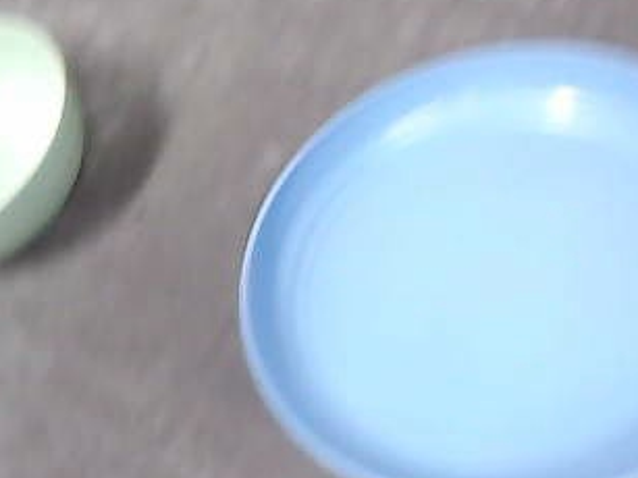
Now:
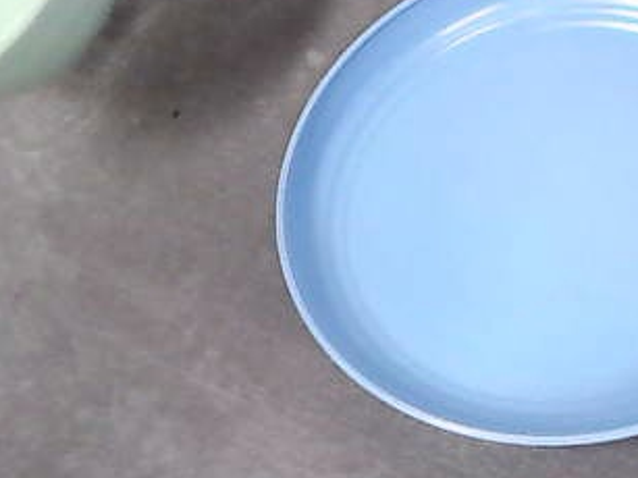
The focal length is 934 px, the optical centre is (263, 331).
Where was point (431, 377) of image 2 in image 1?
[393, 451]
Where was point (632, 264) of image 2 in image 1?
[576, 339]
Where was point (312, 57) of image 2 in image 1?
[269, 155]
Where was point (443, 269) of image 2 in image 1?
[401, 348]
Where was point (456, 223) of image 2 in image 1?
[411, 305]
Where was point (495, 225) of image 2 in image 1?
[448, 306]
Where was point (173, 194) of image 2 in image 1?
[143, 285]
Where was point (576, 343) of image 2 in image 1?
[528, 415]
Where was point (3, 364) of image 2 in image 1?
out of view
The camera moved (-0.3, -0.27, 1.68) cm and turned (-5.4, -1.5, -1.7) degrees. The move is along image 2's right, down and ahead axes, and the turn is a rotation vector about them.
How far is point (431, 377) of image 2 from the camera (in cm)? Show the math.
Same point in image 1: (393, 451)
Lens distortion: small
Corrected for the turn = (393, 451) rotated by (5.4, 1.5, 1.7) degrees = (415, 367)
Shift in x = 415 - 431 = -16 px
Pixels from centre = 415 - 263 = 152 px
Depth = (focal length × move right - pixels from centre × move ahead) / shift = (934 × (-0.3) - 152 × 1.68) / (-16) = (-280.2 - 255.36) / (-16) = -535.56 / (-16) = 33.5 cm
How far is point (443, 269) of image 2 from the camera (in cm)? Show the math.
Same point in image 1: (401, 348)
Lens distortion: small
Corrected for the turn = (401, 348) rotated by (5.4, 1.5, 1.7) degrees = (427, 264)
Shift in x = 427 - 443 = -16 px
Pixels from centre = 427 - 263 = 164 px
Depth = (focal length × move right - pixels from centre × move ahead) / shift = (934 × (-0.3) - 164 × 1.68) / (-16) = (-280.2 - 275.52) / (-16) = -555.72 / (-16) = 34.7 cm
